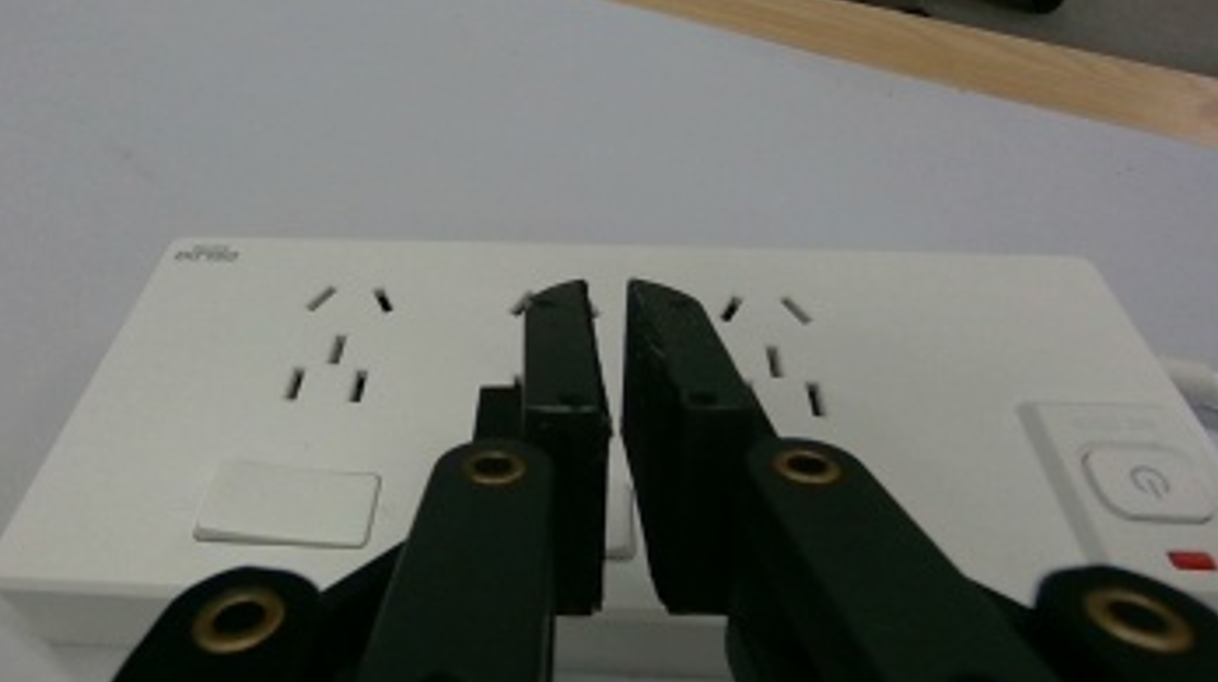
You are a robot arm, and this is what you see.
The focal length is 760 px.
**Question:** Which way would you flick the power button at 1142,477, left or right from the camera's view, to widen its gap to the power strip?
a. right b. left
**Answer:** a

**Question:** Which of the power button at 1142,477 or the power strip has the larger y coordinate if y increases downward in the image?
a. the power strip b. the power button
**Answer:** b

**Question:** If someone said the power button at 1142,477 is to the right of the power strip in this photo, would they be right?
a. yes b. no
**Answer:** a

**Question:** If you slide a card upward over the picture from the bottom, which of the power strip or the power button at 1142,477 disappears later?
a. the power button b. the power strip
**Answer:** b

